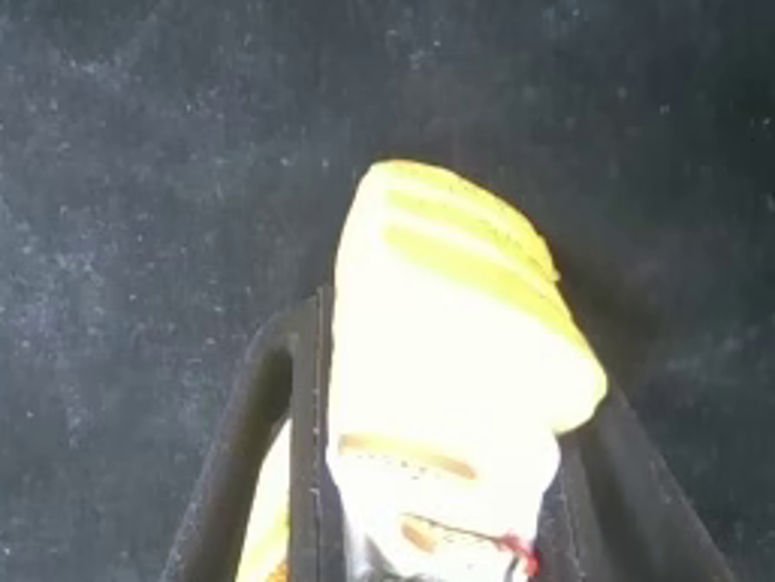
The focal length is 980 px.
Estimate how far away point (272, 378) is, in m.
0.107
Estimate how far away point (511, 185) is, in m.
0.107
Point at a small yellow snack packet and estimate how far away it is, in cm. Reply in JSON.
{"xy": [456, 324], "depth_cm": 9.1}
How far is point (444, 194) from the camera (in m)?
0.105
